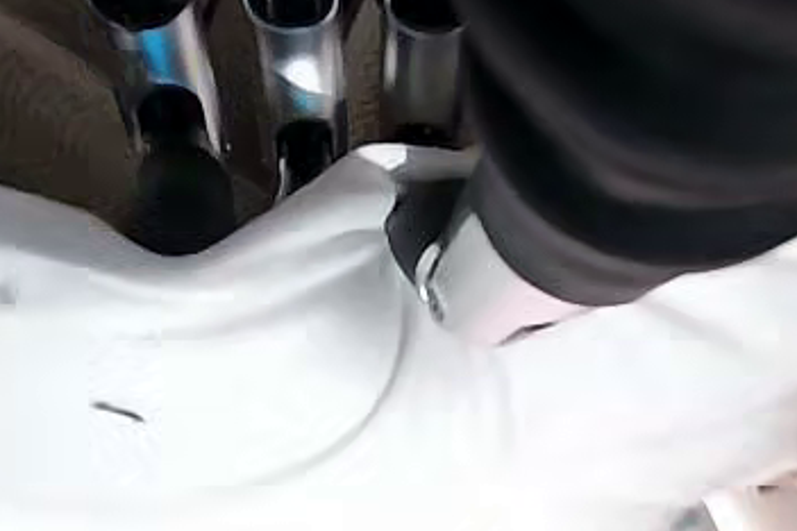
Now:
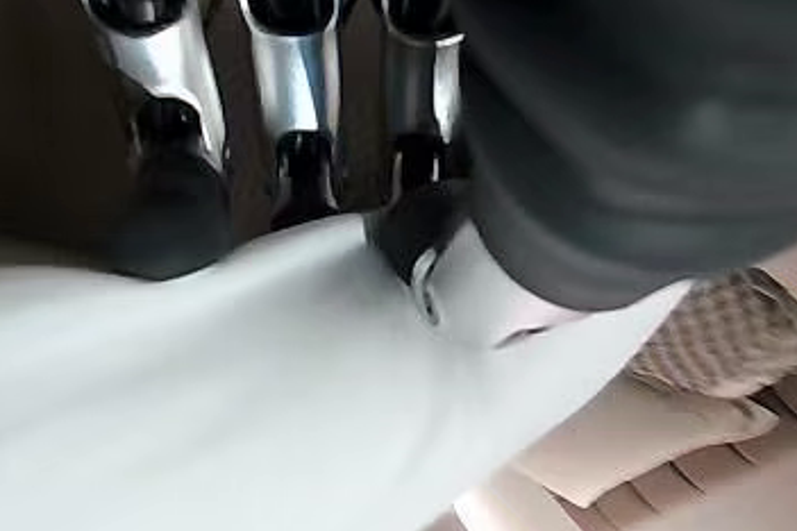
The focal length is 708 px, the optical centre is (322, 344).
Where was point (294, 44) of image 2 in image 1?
moved
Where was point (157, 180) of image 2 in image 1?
moved
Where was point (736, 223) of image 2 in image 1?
on the gripper
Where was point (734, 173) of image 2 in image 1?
on the gripper
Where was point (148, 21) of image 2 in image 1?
on the gripper
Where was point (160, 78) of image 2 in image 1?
moved
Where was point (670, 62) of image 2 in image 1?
on the gripper
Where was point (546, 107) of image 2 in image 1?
on the gripper
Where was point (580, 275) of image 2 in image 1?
on the gripper
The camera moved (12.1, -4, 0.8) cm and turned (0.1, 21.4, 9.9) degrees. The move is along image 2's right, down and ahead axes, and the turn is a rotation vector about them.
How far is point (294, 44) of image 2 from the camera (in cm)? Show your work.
In image 1: it moved, so can't triangulate
Estimated depth ≈ 13.3 cm
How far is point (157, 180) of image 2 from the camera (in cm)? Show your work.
In image 1: it moved, so can't triangulate
Estimated depth ≈ 12.3 cm
